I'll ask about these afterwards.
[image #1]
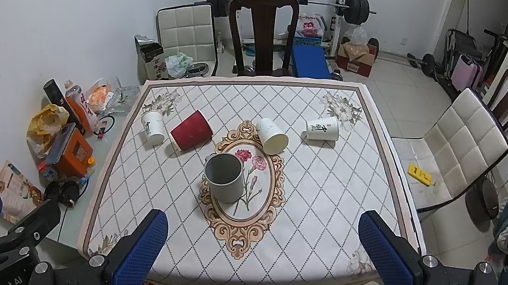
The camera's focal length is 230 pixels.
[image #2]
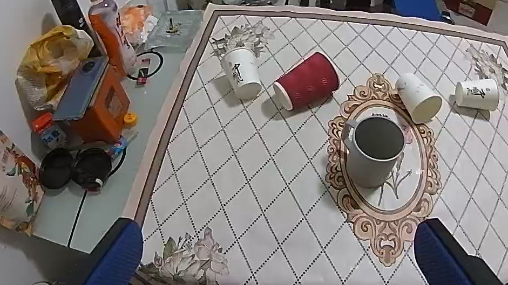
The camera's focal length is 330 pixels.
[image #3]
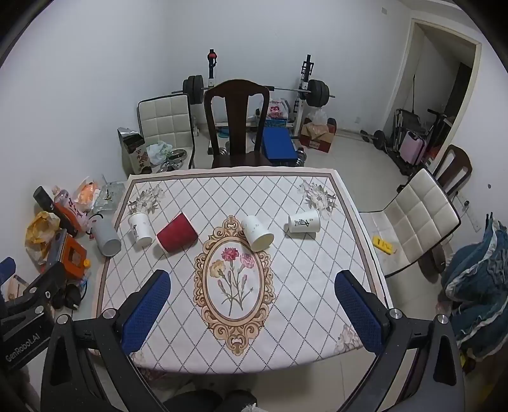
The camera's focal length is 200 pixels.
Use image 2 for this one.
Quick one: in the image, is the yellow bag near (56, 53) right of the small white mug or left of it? left
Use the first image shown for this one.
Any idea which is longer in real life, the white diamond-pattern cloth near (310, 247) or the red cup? the white diamond-pattern cloth
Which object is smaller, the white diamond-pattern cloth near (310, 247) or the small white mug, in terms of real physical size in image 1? the small white mug
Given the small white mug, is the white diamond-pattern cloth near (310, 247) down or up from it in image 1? down
